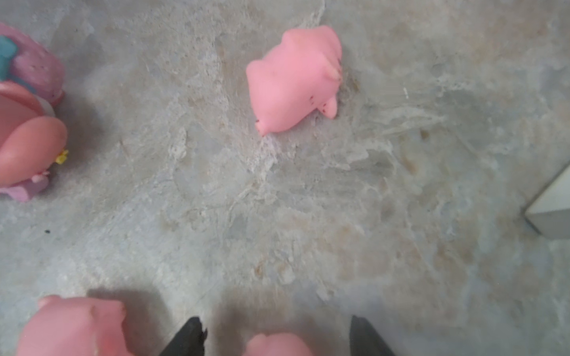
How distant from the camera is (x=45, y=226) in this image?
0.373 ft

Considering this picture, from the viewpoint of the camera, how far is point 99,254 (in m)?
0.111

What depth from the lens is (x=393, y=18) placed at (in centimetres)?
14.5

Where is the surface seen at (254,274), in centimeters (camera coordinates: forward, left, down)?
(11.1, 1.3, 3.8)

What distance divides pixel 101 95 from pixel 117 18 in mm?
43

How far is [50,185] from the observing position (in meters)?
0.118

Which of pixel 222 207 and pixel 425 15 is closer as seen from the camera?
pixel 222 207

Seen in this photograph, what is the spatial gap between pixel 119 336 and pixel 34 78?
102 mm

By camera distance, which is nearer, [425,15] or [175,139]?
[175,139]

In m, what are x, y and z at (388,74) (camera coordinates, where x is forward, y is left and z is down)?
(0.137, -0.053, -0.049)

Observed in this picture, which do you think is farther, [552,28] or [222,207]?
[552,28]

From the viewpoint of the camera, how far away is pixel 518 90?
13.7 cm

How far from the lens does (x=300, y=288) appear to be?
11.1cm

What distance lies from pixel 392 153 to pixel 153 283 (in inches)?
4.66

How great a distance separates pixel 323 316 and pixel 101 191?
0.357 ft

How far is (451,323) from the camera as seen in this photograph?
0.358 ft

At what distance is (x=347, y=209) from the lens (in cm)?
11.9

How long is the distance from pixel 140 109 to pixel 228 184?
5.6cm

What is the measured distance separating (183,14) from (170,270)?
0.123 m

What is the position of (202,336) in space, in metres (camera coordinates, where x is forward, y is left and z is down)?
(0.092, 0.029, 0.052)

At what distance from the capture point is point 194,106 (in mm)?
129
